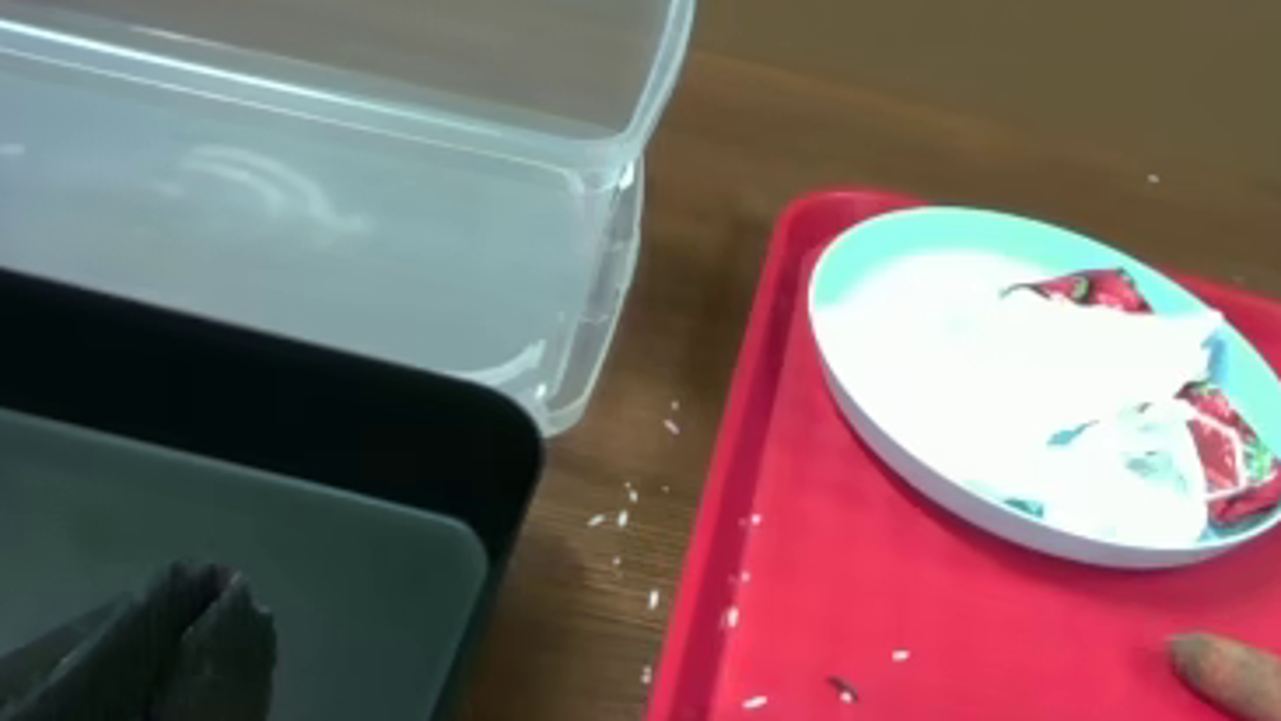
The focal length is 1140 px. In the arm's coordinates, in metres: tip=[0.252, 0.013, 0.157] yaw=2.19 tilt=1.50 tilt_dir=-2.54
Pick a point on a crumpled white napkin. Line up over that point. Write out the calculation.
Crumpled white napkin: at (1079, 386)
Where the gripper would land: below the picture
Gap right in the picture ~ 0.138 m
Gap up in the picture ~ 0.255 m
Picture right, in the arm's axes = (cos(yaw), sin(yaw)) = (cos(2.19), sin(2.19)) = (-0.580, 0.814)
Picture up, in the arm's axes = (-sin(yaw), cos(yaw)) = (-0.814, -0.580)
Move = gap right * picture right + gap up * picture up = 0.138 * (-0.580, 0.814) + 0.255 * (-0.814, -0.580) = (-0.288, -0.036) m
Goal = tip + move = (0.252, 0.013) + (-0.288, -0.036) = (-0.036, -0.023) m
Length of the move = sqrt((-0.288)**2 + (-0.036)**2) = 0.290 m
Lined up already (within 0.02 m)? 0.290 >= 0.02, so no
